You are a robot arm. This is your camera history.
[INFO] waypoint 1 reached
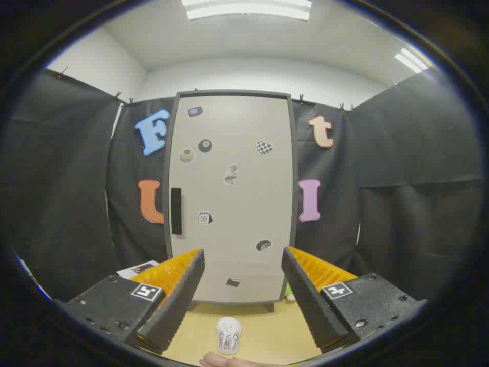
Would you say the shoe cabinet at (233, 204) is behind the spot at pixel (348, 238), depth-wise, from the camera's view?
no
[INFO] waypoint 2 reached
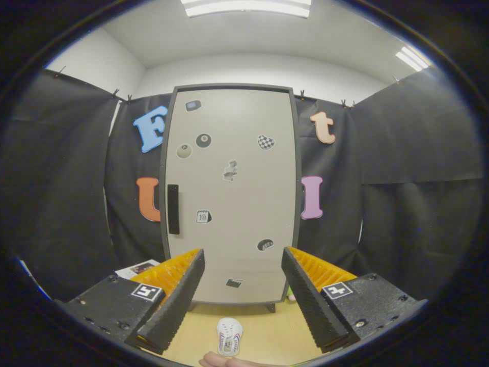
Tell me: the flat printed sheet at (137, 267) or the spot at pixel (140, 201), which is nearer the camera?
Looks like the flat printed sheet at (137, 267).
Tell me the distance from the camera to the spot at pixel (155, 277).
It's about 8.2 centimeters away.
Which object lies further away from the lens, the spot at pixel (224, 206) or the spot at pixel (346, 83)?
Probably the spot at pixel (346, 83).
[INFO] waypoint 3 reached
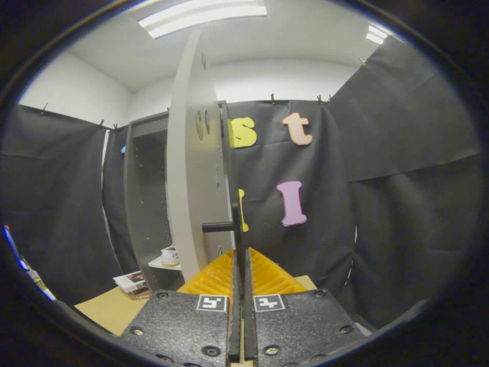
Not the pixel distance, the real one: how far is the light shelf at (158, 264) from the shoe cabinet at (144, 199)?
roughly 30.7 centimeters
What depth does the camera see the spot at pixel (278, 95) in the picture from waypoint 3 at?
It's roughly 109.3 centimeters from the lens.
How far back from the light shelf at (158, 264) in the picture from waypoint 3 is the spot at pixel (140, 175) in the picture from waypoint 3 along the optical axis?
The spot at pixel (140, 175) in the picture from waypoint 3 is 9.2 centimeters farther back.
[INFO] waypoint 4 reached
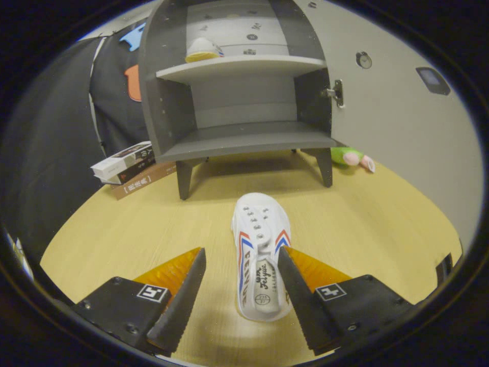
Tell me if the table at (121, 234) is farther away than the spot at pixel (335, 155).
no
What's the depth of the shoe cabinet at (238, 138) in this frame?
Depth: 34.8 centimeters.
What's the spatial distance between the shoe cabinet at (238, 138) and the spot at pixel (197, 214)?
Somewhere around 20.7 centimeters.
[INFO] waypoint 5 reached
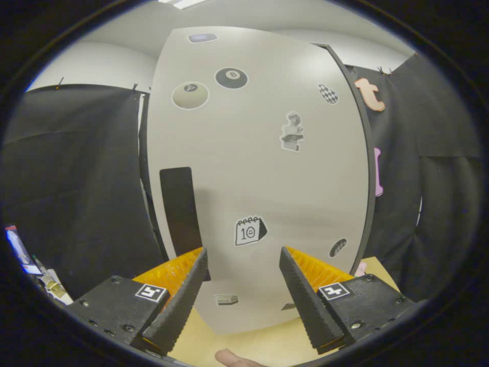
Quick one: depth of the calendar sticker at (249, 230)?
Looks like 20.6 centimeters.
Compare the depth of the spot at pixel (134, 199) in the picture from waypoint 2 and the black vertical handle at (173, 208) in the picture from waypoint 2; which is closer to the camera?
The black vertical handle at (173, 208) in the picture from waypoint 2 is closer to the camera.
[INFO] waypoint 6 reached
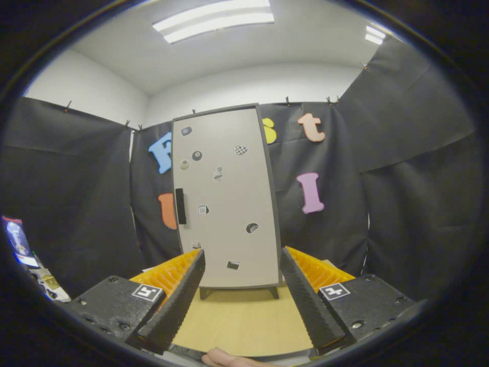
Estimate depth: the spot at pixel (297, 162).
It's roughly 110.2 centimeters from the lens.
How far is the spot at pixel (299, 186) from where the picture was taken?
It's roughly 110.8 centimeters from the lens.
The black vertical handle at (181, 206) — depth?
I'd estimate 55.6 centimeters.
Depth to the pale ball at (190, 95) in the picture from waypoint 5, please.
About 17.2 centimeters.
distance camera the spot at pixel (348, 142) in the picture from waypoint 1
Somewhere near 95.9 centimeters.
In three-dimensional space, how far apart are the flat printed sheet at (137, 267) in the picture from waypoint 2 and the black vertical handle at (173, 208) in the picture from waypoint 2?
The distance is about 57.5 centimeters.
